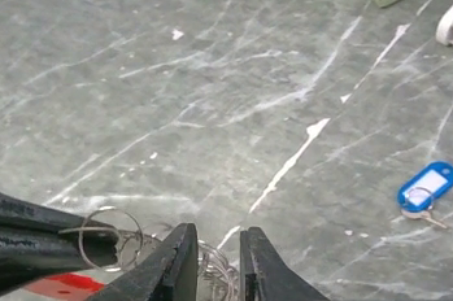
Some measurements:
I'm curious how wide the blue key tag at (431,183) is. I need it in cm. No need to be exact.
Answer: Roughly 2 cm
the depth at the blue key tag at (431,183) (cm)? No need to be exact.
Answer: Roughly 36 cm
